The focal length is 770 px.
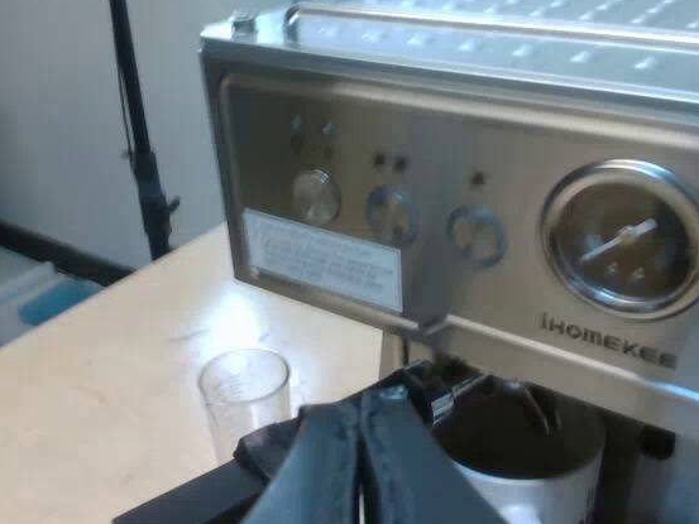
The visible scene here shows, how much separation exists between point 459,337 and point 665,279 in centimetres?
7.2

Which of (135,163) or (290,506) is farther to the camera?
(135,163)

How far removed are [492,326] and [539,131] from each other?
67 mm

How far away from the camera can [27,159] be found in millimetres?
2130

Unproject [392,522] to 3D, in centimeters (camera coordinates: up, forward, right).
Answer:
(-3.1, 9.0, 0.5)

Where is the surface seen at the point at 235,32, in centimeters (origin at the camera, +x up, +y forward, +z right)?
(7.9, 27.0, -3.9)

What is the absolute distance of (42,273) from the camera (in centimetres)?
227.8

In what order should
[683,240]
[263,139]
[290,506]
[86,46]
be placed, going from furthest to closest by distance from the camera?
[86,46] > [263,139] > [683,240] > [290,506]

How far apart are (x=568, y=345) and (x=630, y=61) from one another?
0.275 feet

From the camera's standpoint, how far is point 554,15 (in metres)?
0.279

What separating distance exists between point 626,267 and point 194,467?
0.394 metres

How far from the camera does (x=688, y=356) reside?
8.44 inches

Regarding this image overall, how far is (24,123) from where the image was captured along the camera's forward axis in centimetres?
204.9

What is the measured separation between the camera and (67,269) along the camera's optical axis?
7.479 ft

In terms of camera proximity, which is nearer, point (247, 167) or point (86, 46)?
point (247, 167)

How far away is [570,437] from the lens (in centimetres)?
33.6

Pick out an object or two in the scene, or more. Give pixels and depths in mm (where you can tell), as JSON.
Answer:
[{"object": "mug", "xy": [531, 475], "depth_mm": 324}, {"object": "wooden table", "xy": [100, 392], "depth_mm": 612}, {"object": "measuring glass", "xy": [244, 398]}, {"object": "black stand pole", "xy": [133, 114]}]

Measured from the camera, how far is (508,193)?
0.741 feet
